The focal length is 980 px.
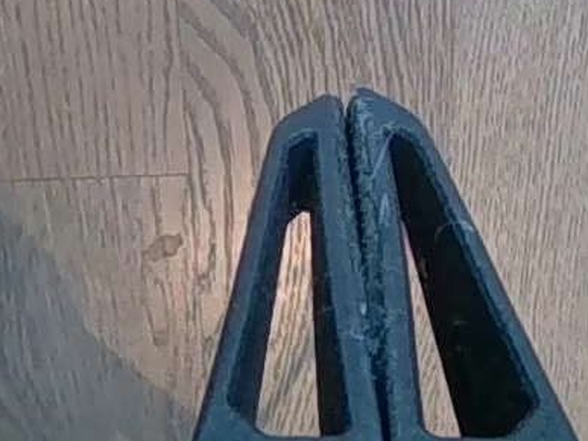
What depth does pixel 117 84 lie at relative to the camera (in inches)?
17.73

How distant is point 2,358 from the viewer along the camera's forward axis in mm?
519

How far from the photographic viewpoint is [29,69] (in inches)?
17.60

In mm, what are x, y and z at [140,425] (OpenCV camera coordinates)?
(-85, 112, 539)

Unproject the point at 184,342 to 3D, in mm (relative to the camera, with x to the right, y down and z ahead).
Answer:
(-59, 65, 517)

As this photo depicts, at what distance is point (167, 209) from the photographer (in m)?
0.480

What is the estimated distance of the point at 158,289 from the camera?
501mm

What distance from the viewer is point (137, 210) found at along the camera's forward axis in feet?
1.574

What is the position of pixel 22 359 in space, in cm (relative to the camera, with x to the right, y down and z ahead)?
(-14.6, 7.4, 52.0)

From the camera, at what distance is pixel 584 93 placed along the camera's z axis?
1.480ft

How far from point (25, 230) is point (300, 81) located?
15.8 cm

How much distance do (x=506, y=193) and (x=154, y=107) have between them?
0.572ft

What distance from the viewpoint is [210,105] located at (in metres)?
0.455

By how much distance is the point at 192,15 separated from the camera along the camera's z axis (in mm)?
436
